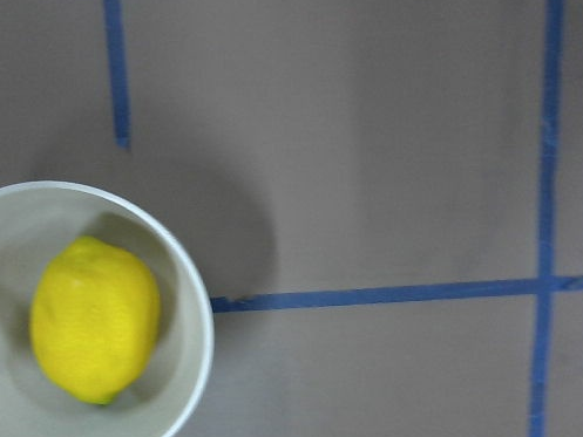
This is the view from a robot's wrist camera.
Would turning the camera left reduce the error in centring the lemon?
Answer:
yes
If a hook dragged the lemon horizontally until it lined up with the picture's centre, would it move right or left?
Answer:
right
